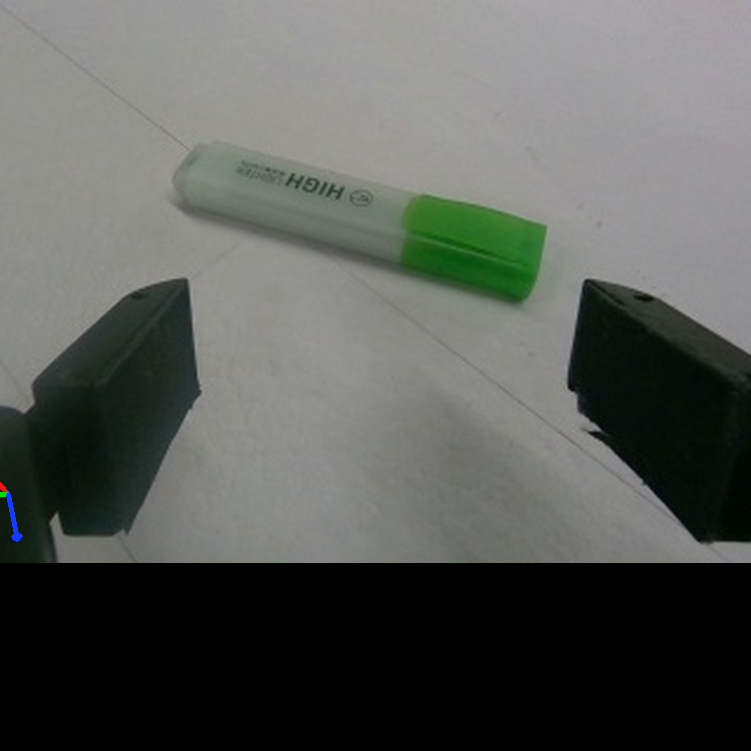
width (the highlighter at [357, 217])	2.2cm
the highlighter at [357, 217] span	11.8cm
